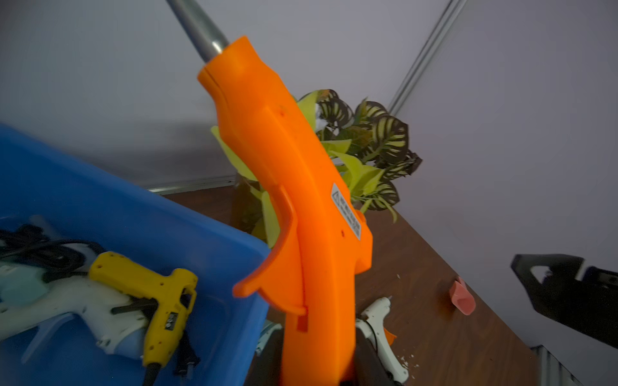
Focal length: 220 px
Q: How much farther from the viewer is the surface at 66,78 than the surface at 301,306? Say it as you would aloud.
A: nineteen centimetres
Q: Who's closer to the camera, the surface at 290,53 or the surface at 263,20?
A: the surface at 263,20
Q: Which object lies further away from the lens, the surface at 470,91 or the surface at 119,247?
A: the surface at 470,91
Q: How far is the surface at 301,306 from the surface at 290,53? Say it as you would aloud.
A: forty-four centimetres
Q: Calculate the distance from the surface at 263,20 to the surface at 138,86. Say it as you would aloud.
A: twenty centimetres
